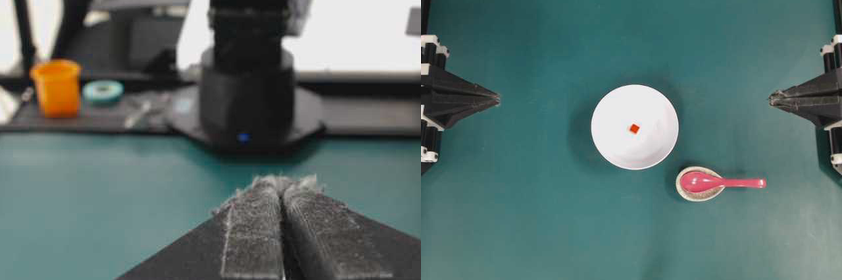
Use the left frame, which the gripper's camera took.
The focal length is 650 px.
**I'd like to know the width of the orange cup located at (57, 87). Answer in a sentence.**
My estimate is 58 mm.

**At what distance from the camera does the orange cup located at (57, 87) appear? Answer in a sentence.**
It's 859 mm away.

